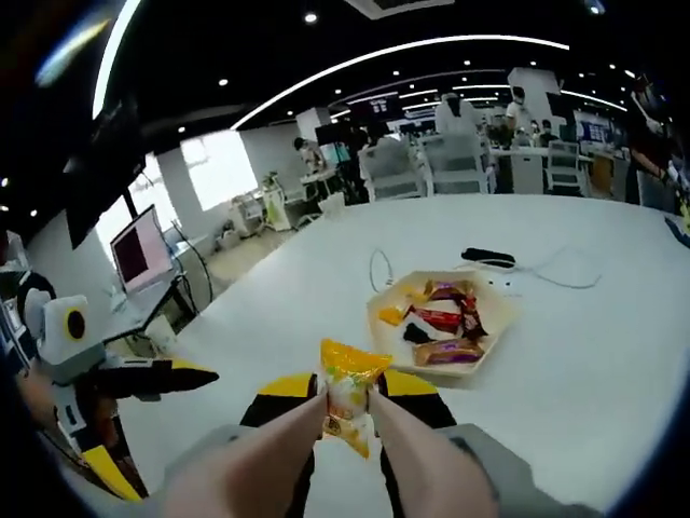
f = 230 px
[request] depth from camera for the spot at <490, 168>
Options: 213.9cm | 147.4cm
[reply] 147.4cm
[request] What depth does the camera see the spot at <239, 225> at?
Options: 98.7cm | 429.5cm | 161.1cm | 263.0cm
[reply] 429.5cm
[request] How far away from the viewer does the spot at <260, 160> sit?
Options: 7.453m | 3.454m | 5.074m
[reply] 5.074m
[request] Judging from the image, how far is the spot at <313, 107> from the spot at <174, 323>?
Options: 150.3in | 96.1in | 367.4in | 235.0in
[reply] 235.0in
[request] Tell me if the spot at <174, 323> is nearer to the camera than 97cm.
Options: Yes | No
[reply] No
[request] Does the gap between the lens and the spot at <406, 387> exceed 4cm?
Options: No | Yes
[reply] Yes
